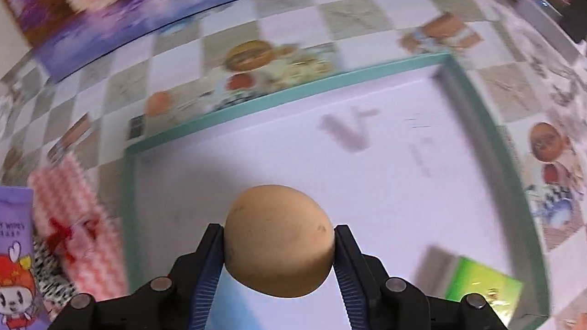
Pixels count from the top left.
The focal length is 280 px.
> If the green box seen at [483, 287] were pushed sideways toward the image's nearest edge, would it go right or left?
right
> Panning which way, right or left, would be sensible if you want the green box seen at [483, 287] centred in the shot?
right
